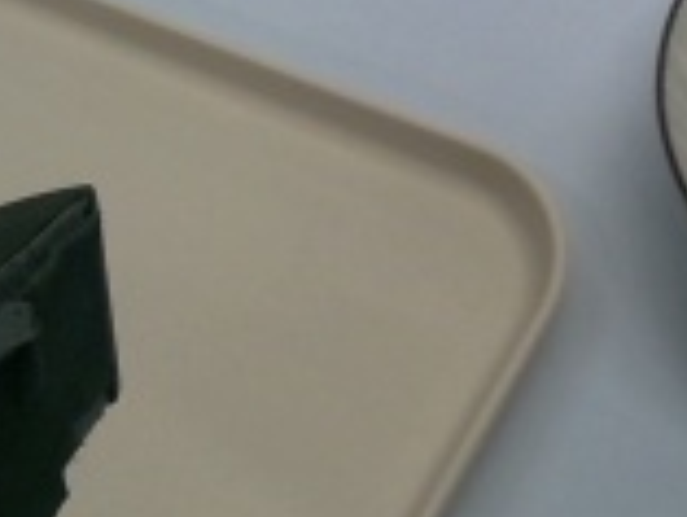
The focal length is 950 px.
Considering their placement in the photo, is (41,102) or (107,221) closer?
(107,221)

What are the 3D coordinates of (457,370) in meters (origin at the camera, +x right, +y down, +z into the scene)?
(0.025, 0.023, 0.203)

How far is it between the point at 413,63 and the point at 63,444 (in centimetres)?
19.1

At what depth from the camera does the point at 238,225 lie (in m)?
0.234

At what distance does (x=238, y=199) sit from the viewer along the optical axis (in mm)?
239

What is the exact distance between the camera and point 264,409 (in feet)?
0.678

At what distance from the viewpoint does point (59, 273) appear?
0.084 m

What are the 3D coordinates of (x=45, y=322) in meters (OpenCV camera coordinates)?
(-0.024, 0.005, 0.082)

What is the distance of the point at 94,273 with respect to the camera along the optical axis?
0.293 ft

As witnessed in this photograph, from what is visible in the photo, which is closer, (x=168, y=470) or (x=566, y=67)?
(x=168, y=470)

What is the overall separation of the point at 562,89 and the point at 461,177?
4.2 centimetres

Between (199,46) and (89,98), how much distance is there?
0.110 ft

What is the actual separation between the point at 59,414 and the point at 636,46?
205 millimetres

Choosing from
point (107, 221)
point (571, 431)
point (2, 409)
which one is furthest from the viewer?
point (107, 221)

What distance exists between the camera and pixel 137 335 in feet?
0.731

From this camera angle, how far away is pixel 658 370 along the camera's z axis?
7.77 inches

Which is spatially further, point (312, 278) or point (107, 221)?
point (107, 221)

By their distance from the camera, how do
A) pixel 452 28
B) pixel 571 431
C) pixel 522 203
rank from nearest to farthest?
pixel 571 431
pixel 522 203
pixel 452 28

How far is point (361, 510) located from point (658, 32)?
0.490 ft

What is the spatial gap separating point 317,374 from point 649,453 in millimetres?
71

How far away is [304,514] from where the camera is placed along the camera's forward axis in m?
0.193

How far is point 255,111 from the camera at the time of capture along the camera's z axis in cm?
25.3

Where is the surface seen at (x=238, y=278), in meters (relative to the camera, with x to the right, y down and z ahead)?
(-0.023, 0.004, 0.226)
